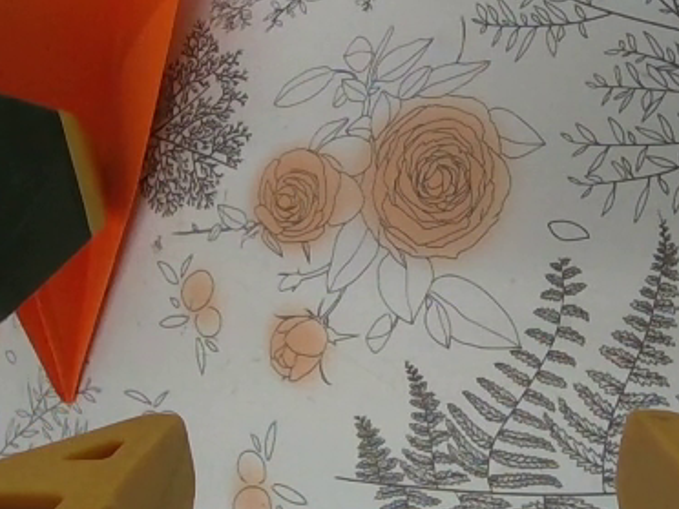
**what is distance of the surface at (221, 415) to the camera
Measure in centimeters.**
20.6 centimeters

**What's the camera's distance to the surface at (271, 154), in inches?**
8.0 inches

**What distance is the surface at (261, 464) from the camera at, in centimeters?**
19.8 centimeters

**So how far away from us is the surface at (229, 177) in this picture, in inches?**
8.3 inches

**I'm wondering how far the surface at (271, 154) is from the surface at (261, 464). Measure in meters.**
0.083 meters

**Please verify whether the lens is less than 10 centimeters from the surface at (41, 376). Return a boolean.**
false

